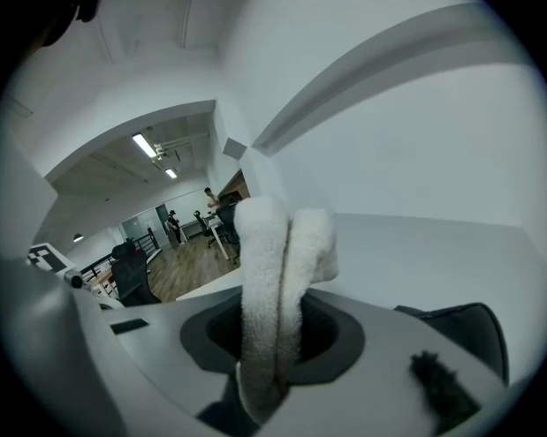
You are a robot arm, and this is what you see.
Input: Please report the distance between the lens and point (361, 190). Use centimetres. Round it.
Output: 64 cm
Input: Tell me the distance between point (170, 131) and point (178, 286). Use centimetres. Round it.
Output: 361 cm
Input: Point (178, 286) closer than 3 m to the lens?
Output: Yes
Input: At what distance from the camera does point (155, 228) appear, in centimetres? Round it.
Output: 461 cm
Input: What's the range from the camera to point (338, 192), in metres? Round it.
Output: 0.77 m
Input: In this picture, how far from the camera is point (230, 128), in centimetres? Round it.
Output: 110 cm
